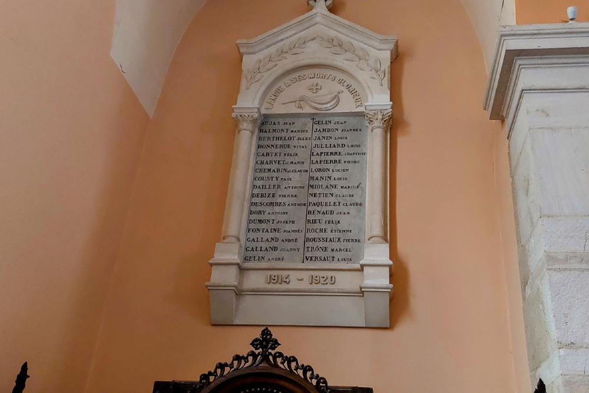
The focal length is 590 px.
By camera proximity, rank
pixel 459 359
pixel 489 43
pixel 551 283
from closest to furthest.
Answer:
1. pixel 551 283
2. pixel 459 359
3. pixel 489 43

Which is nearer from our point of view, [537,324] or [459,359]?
[537,324]

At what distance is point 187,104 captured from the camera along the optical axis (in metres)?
4.13

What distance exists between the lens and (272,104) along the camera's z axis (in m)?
3.92

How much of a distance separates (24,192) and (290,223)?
4.70 feet

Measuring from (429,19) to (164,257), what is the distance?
98.7 inches

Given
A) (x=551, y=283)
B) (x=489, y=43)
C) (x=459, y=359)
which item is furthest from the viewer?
(x=489, y=43)

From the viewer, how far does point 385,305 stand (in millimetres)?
3125

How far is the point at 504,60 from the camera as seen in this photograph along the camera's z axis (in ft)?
9.70

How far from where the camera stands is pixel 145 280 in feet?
11.5

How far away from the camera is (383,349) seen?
3.10 m

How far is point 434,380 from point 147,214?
6.46 ft

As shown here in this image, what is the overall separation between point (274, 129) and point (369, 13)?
1.25 m

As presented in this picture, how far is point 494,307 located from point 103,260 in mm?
2212

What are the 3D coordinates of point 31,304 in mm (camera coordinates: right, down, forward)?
(-1247, 514, 2803)

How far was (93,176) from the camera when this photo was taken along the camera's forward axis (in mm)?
3363

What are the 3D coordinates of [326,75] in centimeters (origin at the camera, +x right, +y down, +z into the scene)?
(21, -82, 400)

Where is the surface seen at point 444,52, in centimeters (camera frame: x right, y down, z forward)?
(104, -100, 409)

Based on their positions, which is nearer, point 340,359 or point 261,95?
point 340,359

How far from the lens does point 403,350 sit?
3.09 m

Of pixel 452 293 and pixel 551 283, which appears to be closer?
pixel 551 283

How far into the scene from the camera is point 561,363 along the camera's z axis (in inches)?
89.0

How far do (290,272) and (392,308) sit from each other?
0.59 meters
